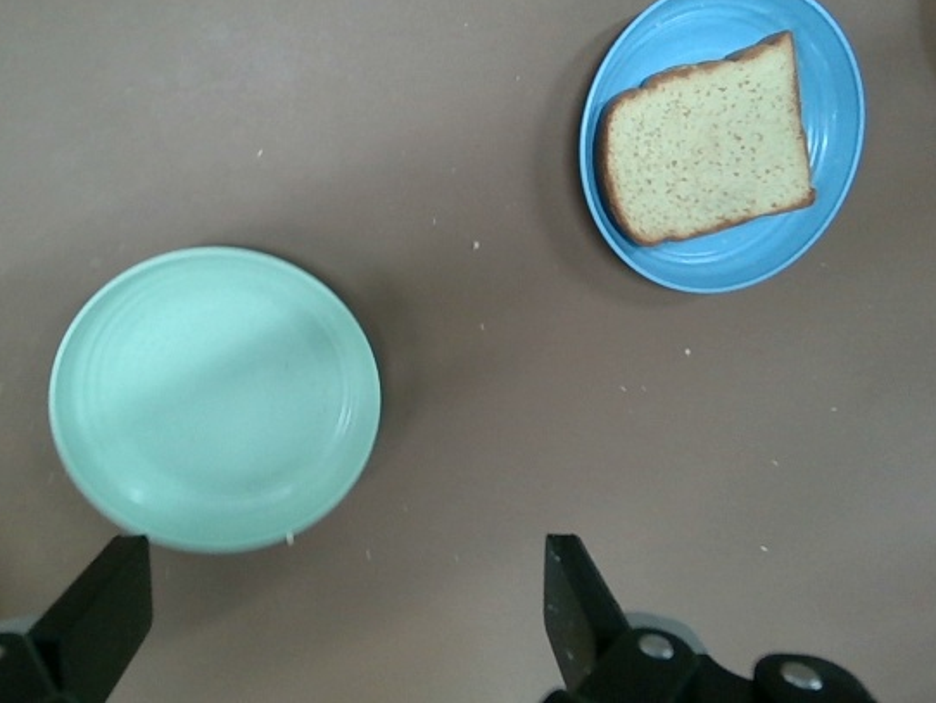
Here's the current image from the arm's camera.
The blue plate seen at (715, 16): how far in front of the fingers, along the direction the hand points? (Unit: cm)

~27.7cm

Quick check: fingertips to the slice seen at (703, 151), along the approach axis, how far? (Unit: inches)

~10.7in

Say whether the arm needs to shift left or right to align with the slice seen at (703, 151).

Right

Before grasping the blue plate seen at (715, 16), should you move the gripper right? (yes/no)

Yes

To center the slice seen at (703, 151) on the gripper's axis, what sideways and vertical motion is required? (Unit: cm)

20.8cm right and 13.1cm up

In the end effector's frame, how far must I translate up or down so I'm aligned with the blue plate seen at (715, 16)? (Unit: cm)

21.6cm up

